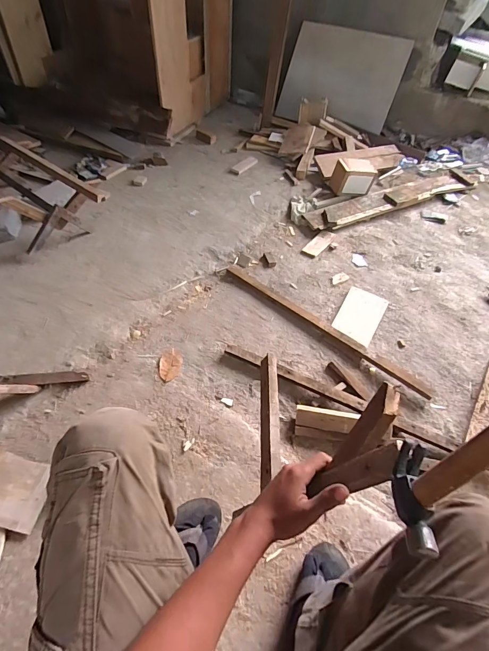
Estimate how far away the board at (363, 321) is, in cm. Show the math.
Opposite edges: (370, 292), (348, 337)
Actual size ≈ 16.7 cm
Apparent size = √((370 − 348)² + (337 − 292)²) = 50 px
Focal length ≈ 360 px
Depth = focal length × actual size ÷ apparent size = 360 × 16.7 ÷ 50 = 120.2 cm
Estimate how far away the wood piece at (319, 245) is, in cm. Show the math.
Opposite edges: (306, 256), (331, 232)
Actual size ≈ 13.9 cm
Apparent size = √((331 − 306)² + (256 − 232)²) = 35 px
Depth = focal length × actual size ÷ apparent size = 360 × 13.9 ÷ 35 = 143.0 cm
